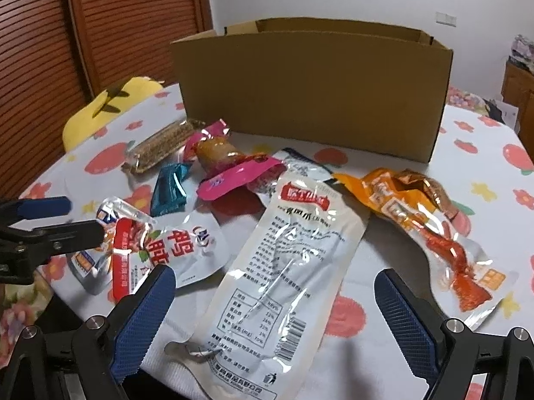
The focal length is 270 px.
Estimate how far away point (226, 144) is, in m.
0.235
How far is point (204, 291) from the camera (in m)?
0.159
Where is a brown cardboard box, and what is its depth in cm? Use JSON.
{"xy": [343, 83], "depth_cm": 22.8}
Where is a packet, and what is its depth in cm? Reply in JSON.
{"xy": [250, 351], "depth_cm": 11.3}
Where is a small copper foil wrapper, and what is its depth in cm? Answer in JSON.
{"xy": [412, 180], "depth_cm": 20.3}
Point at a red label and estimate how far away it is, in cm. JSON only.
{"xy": [295, 194], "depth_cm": 20.0}
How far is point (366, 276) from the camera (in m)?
0.159
